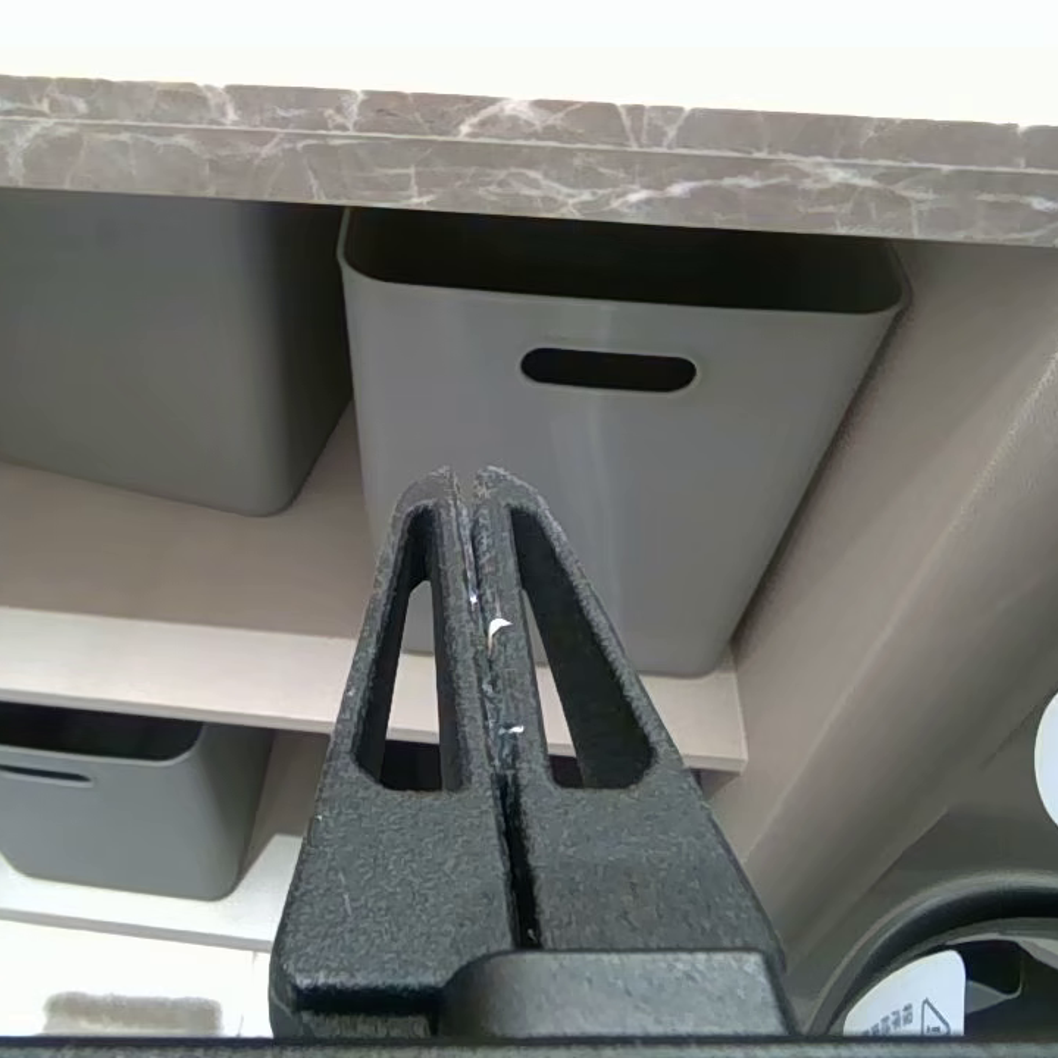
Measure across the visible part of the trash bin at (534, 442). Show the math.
Real size ≈ 23.3 cm
Endpoints: (359, 432), (819, 459)
Apparent size = √((819 − 359)² + (459 − 432)²) = 461 px
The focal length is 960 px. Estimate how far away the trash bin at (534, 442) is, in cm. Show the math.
Distance = focal length × real size / apparent size = 960 × 23.3 / 461 = 48.5 cm
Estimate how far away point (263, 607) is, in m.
0.691
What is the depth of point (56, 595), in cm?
69.8
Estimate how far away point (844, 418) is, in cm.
47.9
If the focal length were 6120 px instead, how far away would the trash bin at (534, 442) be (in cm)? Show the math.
Distance = focal length × real size / apparent size = 6120 × 23.3 / 461 = 309.3 cm
